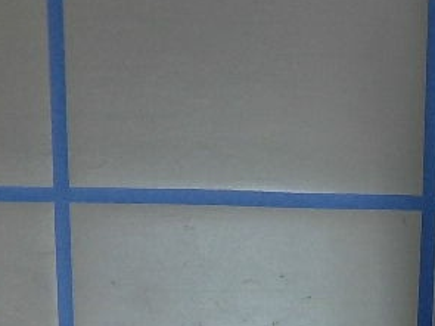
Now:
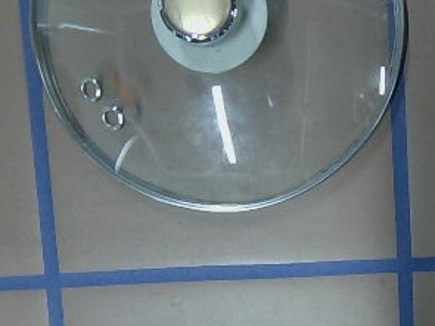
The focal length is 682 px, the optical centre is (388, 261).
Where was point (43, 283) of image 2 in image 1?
[51, 197]
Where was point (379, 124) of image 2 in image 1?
[414, 52]
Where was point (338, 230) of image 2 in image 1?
[362, 162]
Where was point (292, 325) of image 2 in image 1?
[308, 258]
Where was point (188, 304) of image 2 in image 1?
[200, 229]
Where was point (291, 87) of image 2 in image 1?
[323, 7]
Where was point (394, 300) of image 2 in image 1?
[415, 239]
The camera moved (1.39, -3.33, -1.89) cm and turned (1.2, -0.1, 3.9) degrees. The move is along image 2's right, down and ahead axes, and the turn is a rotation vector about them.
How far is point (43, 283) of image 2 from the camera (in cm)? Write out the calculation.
Match in image 1: (51, 197)
Lens distortion: small
With the camera's turn undone = (51, 197) rotated by (-1.2, 0.1, -3.9) degrees = (50, 234)
Shift in y = 234 - 283 = -49 px
Pixels from centre = 234 - 261 = -27 px
Depth = (focal length * move down - pixels from centre * move ahead) / shift = (682 * (-3.33) - (-27) * (-1.89)) / (-49) = (-2271.06 - 51.03) / (-49) = -2322.09 / (-49) = 47.4 cm
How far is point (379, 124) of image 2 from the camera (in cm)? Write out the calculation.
Match in image 1: (414, 52)
Lens distortion: small
With the camera's turn undone = (414, 52) rotated by (-1.2, 0.1, -3.9) degrees = (401, 66)
Shift in y = 66 - 124 = -58 px
Pixels from centre = 66 - 261 = -195 px
Depth = (focal length * move down - pixels from centre * move ahead) / shift = (682 * (-3.33) - (-195) * (-1.89)) / (-58) = (-2271.06 - 368.55) / (-58) = -2639.61 / (-58) = 45.5 cm
